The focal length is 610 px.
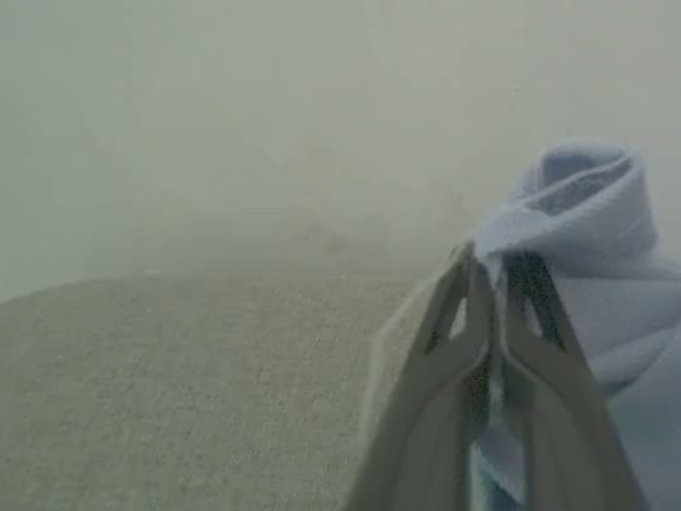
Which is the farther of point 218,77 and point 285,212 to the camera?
point 285,212

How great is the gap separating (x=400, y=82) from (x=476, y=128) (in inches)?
2.06

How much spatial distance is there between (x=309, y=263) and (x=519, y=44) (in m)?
0.236

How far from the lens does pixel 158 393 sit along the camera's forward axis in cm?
26.9

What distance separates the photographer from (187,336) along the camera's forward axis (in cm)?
29.1

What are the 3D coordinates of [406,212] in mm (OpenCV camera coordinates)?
(42, -28, 416)

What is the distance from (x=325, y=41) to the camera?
0.340m

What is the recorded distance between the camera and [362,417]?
0.239m

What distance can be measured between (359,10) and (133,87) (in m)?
0.155

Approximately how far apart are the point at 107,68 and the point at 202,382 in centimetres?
22.3

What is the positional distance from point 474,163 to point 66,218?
0.309m

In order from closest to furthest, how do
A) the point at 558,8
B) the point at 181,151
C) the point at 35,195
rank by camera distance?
1. the point at 558,8
2. the point at 181,151
3. the point at 35,195

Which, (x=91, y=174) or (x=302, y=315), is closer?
(x=302, y=315)

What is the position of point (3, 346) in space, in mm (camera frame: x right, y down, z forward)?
(-141, 37, 315)

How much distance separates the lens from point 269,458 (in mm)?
235

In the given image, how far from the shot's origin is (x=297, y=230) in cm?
45.6

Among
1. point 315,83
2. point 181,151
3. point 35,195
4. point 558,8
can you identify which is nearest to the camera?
point 558,8

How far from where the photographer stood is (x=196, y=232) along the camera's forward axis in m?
0.485

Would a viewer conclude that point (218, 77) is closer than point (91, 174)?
Yes

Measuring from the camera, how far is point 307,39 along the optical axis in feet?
1.125

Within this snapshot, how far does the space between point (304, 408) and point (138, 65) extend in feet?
0.796

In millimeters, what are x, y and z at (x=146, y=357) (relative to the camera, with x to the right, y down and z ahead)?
(-76, 40, 286)

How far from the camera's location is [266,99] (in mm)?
381
